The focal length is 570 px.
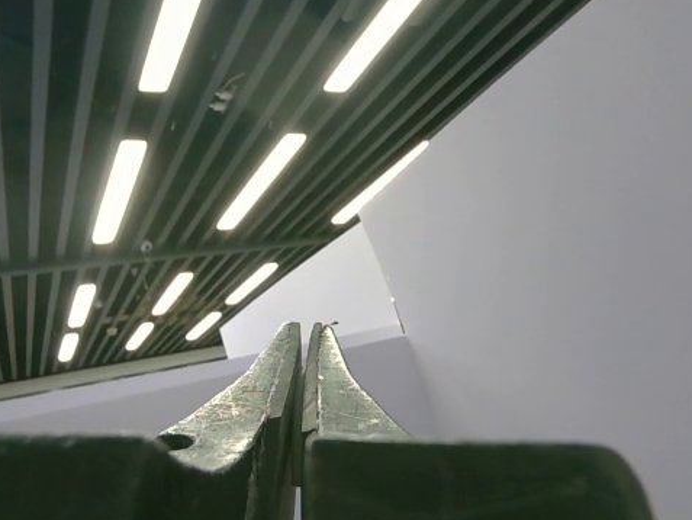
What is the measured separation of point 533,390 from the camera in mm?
994

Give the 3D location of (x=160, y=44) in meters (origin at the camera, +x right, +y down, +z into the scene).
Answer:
(-0.683, -0.791, 2.072)

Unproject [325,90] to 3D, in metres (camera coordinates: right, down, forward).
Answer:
(-0.099, -0.812, 2.749)

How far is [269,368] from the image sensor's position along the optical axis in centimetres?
11.0

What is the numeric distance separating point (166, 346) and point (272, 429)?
17.471ft

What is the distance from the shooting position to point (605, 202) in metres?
0.842

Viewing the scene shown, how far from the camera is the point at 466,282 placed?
1.116 metres

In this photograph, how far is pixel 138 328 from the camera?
499.5 centimetres

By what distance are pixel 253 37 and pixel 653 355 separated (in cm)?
203.2

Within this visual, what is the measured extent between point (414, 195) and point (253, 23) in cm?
142.2

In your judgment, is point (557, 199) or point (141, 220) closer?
point (557, 199)

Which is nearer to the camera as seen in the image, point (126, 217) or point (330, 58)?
point (330, 58)

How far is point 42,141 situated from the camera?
100.47 inches

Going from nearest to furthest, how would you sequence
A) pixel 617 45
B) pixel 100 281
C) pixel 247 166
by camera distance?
pixel 617 45 → pixel 247 166 → pixel 100 281

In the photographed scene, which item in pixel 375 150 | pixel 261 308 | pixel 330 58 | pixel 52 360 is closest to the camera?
pixel 261 308

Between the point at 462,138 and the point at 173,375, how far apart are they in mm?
707

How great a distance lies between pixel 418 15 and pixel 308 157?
1.210 metres

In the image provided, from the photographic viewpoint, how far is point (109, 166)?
2857mm

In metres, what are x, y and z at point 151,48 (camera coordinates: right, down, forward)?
(-0.718, -0.779, 2.082)

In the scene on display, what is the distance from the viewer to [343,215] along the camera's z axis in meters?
4.593

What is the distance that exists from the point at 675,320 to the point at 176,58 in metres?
1.964

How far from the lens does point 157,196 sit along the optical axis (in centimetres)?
339.2

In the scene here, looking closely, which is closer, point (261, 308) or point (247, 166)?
point (261, 308)
